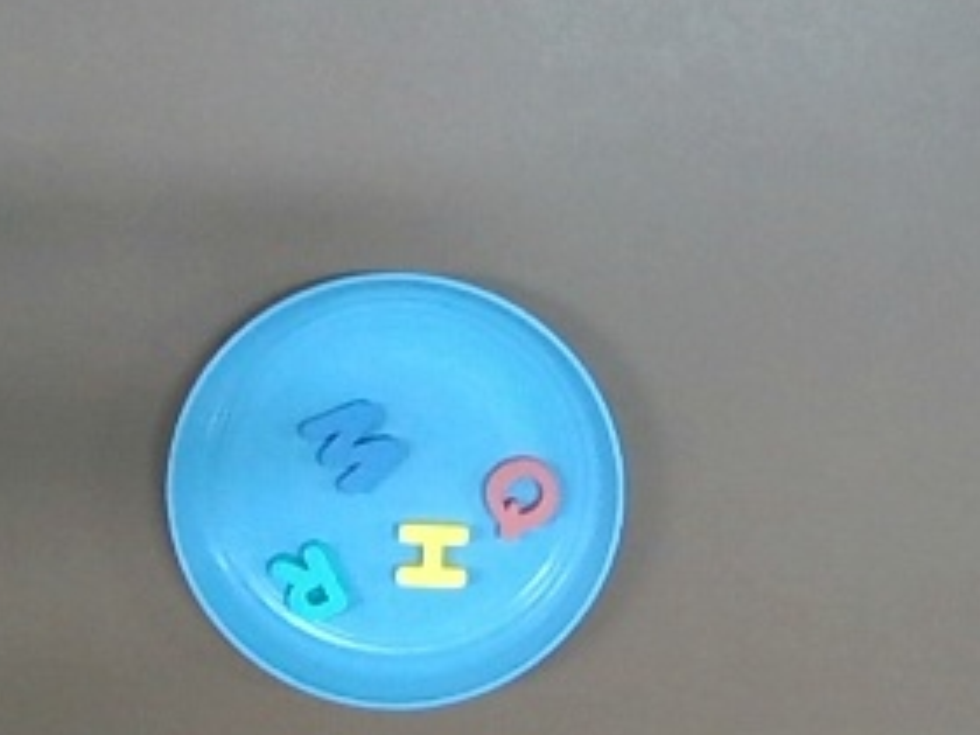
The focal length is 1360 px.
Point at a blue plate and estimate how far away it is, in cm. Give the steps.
Pixel: (393, 467)
Edges: (237, 333), (551, 647)
Size in pixels = √((551 - 237)² + (647 - 333)²) = 444 px
Physical size ≈ 19.6 cm
Depth = focal length × physical size / size in pixels = 1360 × 19.6 / 444 = 60.0 cm
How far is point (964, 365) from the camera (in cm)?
61.6
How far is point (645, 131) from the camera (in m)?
0.591
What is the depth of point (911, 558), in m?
0.630
